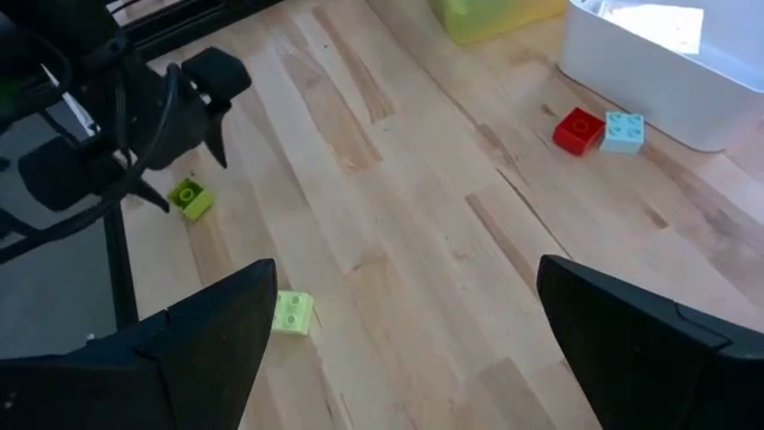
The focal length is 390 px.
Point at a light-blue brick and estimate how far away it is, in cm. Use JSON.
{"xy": [624, 129], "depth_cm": 35.0}
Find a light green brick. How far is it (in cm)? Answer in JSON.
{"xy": [293, 315], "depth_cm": 31.4}
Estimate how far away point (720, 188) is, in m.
0.332
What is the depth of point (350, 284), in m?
0.342
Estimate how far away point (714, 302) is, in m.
0.291
